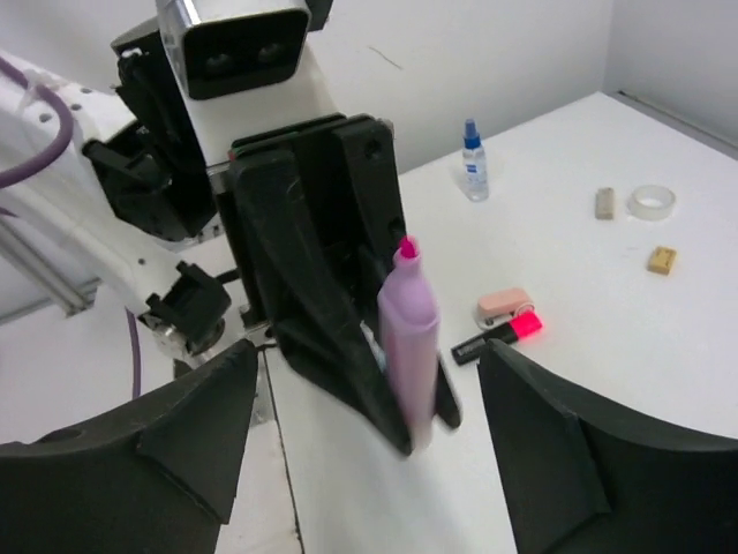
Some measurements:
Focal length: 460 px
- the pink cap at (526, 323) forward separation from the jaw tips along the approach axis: 220 millimetres
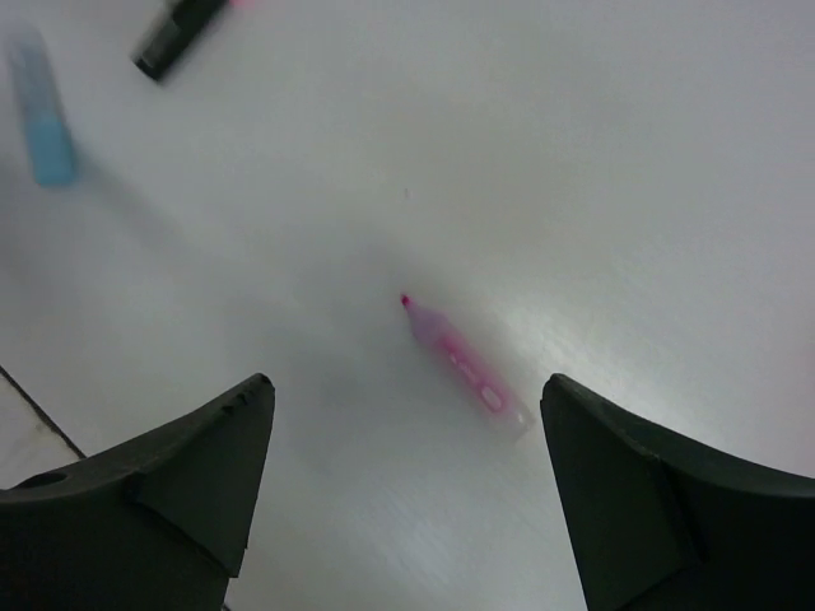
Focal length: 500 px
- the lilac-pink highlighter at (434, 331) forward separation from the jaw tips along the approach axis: 98 millimetres
